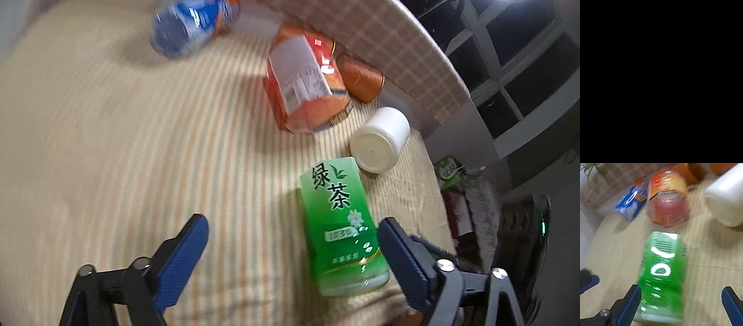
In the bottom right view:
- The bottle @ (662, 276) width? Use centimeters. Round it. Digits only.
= 6
